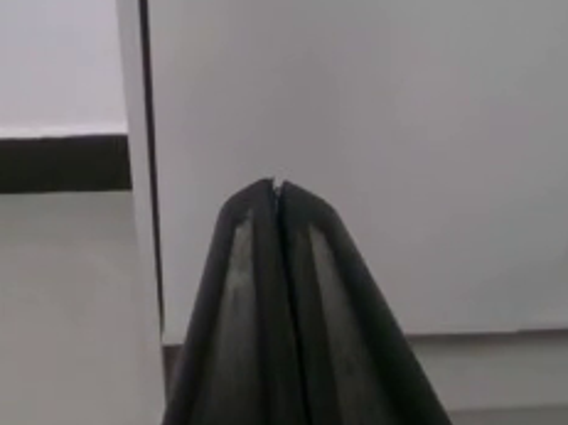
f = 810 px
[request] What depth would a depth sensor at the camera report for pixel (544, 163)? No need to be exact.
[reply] 17 inches
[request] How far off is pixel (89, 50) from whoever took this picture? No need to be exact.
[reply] 25 inches
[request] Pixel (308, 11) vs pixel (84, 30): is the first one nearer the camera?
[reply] yes
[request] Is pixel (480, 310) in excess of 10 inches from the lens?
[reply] yes
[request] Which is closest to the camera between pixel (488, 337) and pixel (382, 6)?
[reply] pixel (382, 6)
